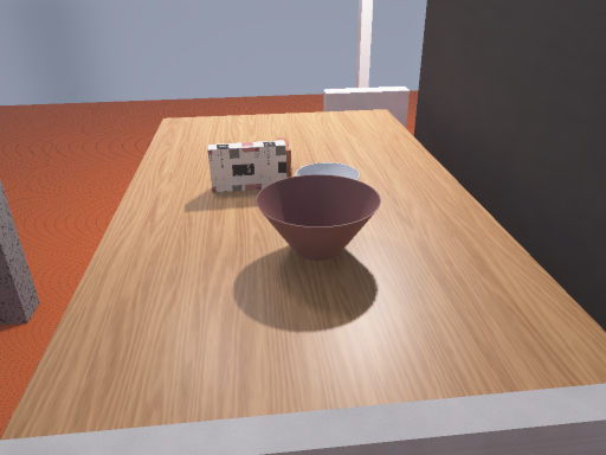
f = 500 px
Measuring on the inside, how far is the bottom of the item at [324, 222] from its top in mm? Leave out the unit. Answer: 100
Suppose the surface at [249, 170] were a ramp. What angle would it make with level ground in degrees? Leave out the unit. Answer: 90
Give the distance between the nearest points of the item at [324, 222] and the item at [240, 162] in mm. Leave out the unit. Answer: 188
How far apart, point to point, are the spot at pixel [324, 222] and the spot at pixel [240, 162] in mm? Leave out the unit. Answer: 294
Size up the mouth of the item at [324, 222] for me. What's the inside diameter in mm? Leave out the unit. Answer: 225
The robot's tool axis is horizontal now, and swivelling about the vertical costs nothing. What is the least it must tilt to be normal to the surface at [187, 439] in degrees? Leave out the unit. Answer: 90
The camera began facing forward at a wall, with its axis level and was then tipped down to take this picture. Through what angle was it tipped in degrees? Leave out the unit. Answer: 28
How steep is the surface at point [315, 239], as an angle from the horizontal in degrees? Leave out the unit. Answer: 57
